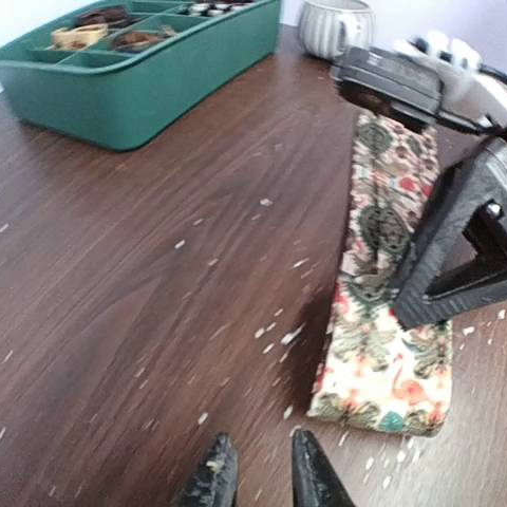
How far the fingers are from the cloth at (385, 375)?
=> Around 6.9 cm.
